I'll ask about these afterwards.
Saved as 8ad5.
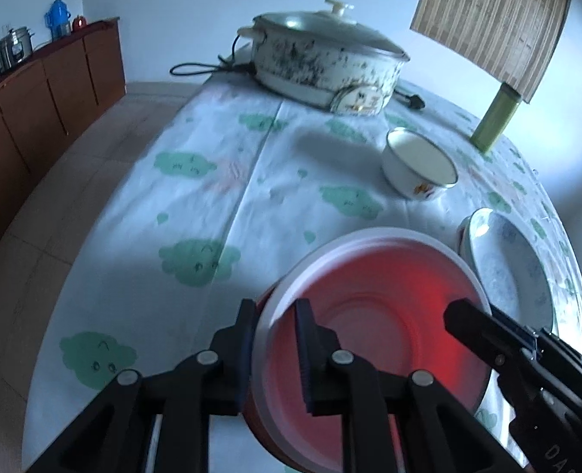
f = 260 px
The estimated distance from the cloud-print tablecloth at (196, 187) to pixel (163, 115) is 1846 mm.
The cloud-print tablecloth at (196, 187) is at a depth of 246 mm.
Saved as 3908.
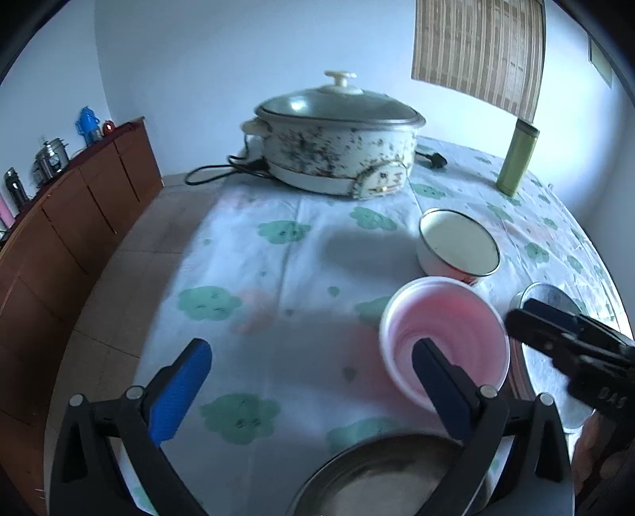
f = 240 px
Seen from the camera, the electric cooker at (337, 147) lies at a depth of 279 mm.
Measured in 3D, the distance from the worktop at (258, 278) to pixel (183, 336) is 100 mm.
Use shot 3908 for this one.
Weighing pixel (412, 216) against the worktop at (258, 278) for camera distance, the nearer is the worktop at (258, 278).
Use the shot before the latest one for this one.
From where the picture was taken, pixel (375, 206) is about 278 mm away.
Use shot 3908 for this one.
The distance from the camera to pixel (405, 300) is 184 mm.
